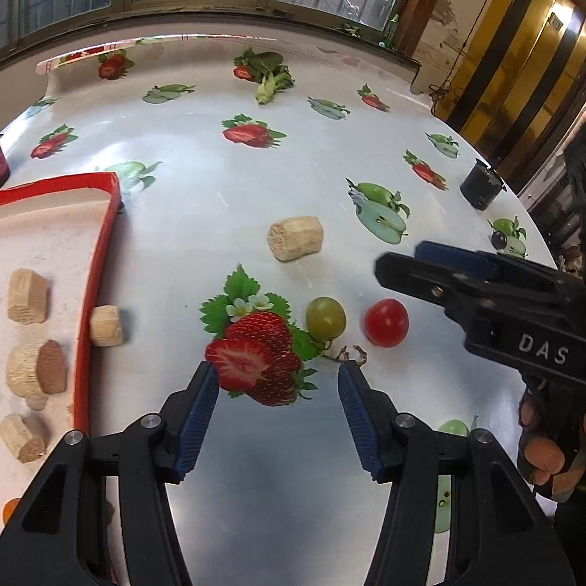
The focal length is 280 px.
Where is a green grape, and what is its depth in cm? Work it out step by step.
Position in the image: (325, 318)
Edges: (308, 303), (341, 335)
Span in pixels = √((341 − 308)² + (335 − 303)²) = 46 px
Actual span ≈ 2.8 cm
Depth = focal length × actual span / span in pixels = 280 × 2.8 / 46 = 17.0 cm
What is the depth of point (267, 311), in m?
0.182
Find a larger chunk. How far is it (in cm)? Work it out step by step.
Position in the image: (295, 237)
Edges: (269, 246), (323, 228)
Span in pixels = √((323 − 269)² + (246 − 228)²) = 57 px
Actual span ≈ 4.2 cm
Depth = focal length × actual span / span in pixels = 280 × 4.2 / 57 = 20.6 cm
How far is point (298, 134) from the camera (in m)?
0.309
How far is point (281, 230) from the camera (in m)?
0.190
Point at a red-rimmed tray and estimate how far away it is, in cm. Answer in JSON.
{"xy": [100, 249], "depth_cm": 14.8}
